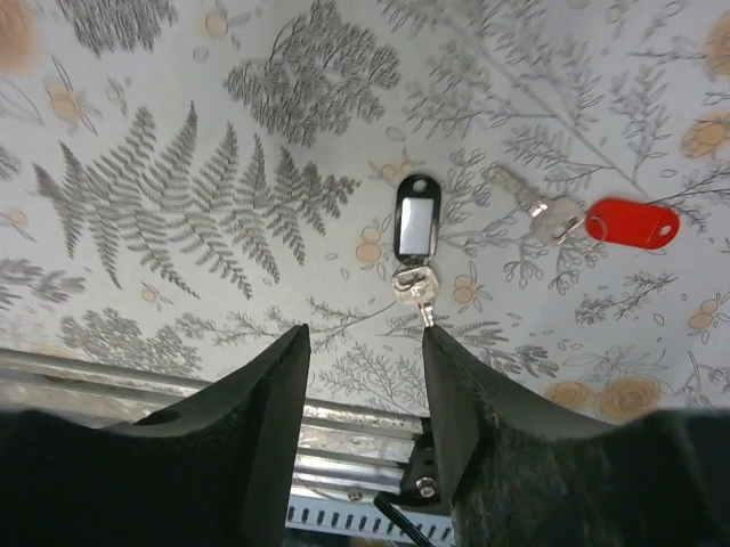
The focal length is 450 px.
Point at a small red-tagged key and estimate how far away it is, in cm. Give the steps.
Pixel: (617, 221)
Opposite edges: (628, 245), (636, 202)
Size in the image = sqrt((636 - 628)**2 + (245 - 202)**2) = 44 px
Physical size ~ 2.2 cm
Depth = focal length * physical size / size in the image = 450 * 2.2 / 44 = 22.5 cm
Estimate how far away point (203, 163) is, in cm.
21.2
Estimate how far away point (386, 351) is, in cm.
26.5
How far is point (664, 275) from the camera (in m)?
0.239
